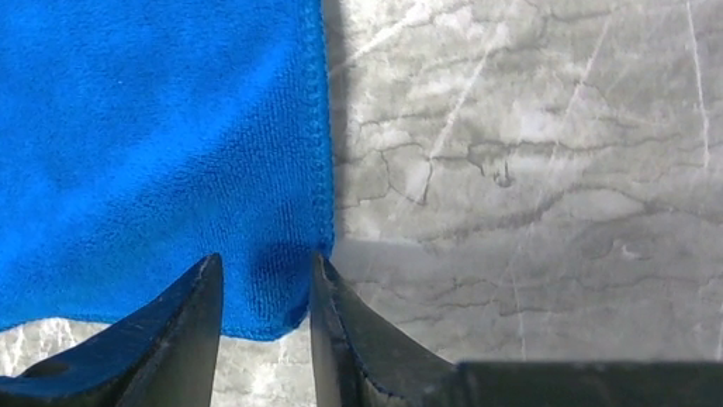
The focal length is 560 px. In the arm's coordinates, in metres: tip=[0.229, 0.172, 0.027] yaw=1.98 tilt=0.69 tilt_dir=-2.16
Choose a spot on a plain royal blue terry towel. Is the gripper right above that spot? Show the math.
Plain royal blue terry towel: at (73, 68)
Spot straight below the gripper: (283, 255)
Offset right in the image: about -0.070 m
Offset up in the image: about 0.051 m
Image right, in the arm's axes = (cos(yaw), sin(yaw)) = (cos(1.98), sin(1.98)) = (-0.398, 0.917)
Image up, in the arm's axes = (-sin(yaw), cos(yaw)) = (-0.917, -0.398)
Move = offset right * image right + offset up * image up = -0.070 * (-0.398, 0.917) + 0.051 * (-0.917, -0.398) = (-0.019, -0.084) m
New position = tip + move = (0.229, 0.172) + (-0.019, -0.084) = (0.210, 0.088) m
Distance to move = sqrt((-0.019)^2 + (-0.084)^2) = 0.086 m
Lined up (within 0.02 m)? 0.086 >= 0.02, so no
